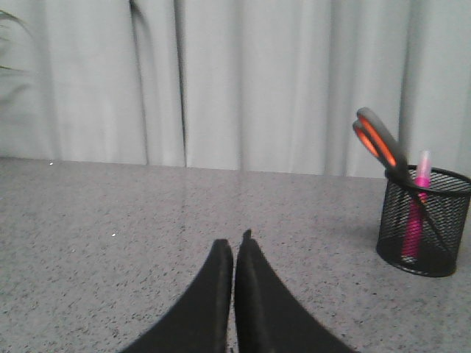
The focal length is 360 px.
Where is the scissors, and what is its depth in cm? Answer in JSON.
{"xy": [370, 129], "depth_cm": 36.1}
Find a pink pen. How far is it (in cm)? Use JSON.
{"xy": [409, 254], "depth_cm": 38.4}
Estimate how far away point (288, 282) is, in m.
0.358
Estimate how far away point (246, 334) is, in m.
0.086
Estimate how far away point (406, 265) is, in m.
0.387
